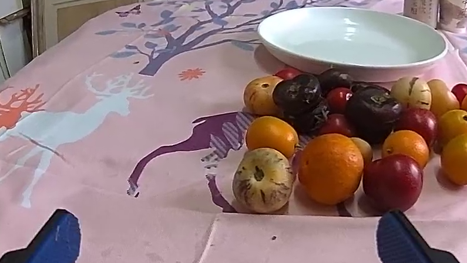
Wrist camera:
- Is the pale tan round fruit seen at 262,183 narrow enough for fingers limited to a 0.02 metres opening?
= No.
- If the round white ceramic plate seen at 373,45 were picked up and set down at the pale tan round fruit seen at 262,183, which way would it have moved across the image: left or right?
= left
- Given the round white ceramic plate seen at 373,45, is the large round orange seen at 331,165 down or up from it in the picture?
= down
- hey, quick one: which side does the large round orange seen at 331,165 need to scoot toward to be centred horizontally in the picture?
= left
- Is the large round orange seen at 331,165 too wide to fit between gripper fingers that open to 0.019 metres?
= Yes.
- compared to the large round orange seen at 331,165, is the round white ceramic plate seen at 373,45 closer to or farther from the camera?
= farther
